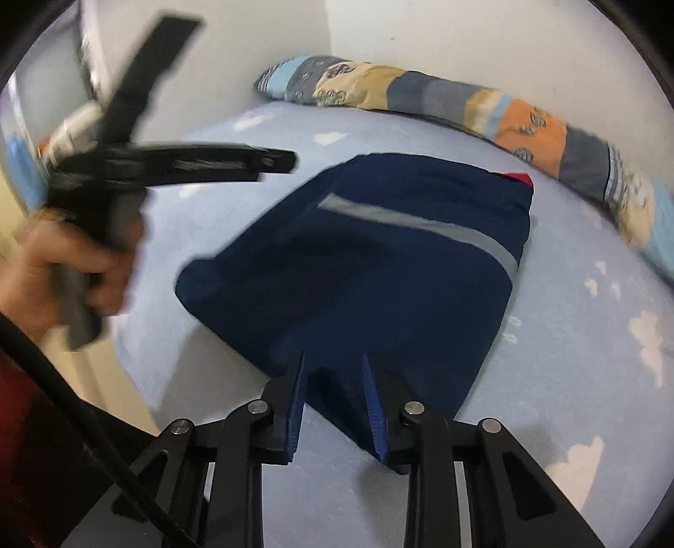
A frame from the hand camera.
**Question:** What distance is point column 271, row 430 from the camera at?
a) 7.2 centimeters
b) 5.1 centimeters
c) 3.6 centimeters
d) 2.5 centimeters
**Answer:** a

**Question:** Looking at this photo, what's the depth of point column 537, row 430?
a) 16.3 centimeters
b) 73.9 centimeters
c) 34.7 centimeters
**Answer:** a

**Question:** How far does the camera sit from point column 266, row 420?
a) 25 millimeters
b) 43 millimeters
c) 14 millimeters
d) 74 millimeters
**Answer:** d

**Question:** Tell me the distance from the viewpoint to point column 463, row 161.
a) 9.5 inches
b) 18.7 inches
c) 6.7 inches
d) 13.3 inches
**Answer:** b

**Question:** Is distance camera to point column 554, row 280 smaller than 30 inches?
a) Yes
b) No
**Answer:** a

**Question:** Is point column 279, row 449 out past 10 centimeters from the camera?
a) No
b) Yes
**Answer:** a

